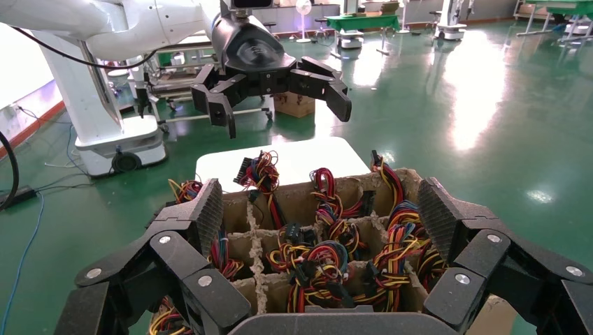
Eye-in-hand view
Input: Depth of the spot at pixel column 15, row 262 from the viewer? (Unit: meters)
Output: Approximately 1.660 meters.
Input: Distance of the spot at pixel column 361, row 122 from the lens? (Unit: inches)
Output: Approximately 119.5 inches.
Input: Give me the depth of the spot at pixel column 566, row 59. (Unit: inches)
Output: Approximately 180.0 inches.
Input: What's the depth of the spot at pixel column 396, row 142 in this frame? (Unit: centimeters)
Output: Approximately 269.1 centimeters.
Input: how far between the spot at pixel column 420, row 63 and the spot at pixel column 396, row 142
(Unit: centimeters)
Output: Approximately 259.5 centimeters.
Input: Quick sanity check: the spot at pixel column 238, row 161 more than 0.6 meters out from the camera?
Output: Yes.
